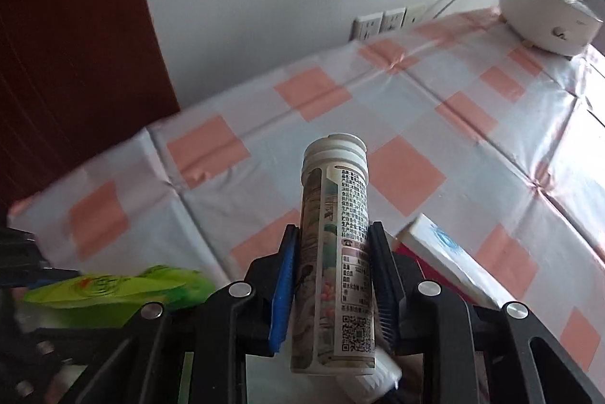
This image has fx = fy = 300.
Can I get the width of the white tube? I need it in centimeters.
2.6 centimeters
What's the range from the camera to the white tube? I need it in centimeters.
10.7 centimeters
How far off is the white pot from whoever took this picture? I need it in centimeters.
34.9 centimeters
